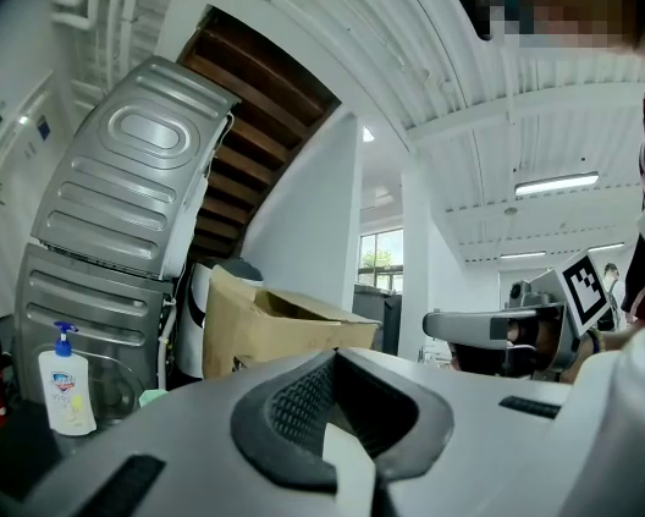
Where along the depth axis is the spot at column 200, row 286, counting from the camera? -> 111.5 centimetres
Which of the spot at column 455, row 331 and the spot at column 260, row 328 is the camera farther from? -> the spot at column 260, row 328
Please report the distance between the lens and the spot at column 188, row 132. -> 53.0 centimetres
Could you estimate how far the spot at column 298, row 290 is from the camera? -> 126.4 centimetres
